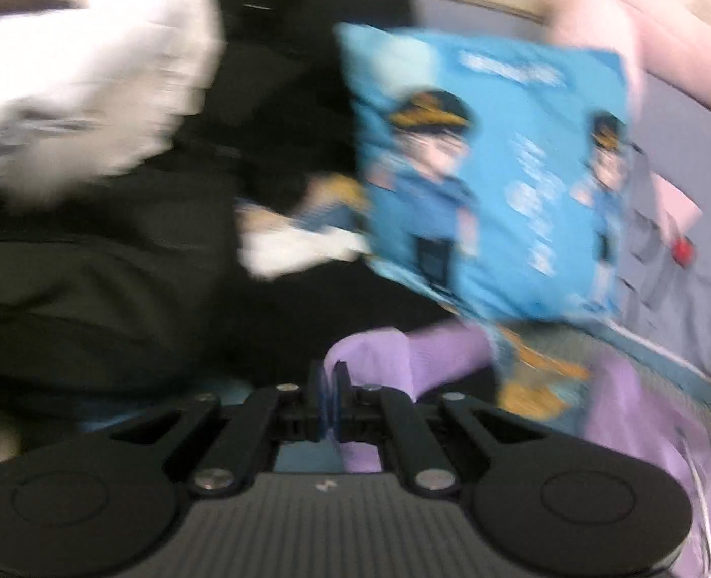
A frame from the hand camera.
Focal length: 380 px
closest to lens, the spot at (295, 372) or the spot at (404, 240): the spot at (295, 372)
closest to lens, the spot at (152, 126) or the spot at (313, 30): the spot at (152, 126)
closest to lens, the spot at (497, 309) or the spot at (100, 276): the spot at (100, 276)
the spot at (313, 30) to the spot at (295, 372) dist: 15 inches
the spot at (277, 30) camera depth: 14 inches
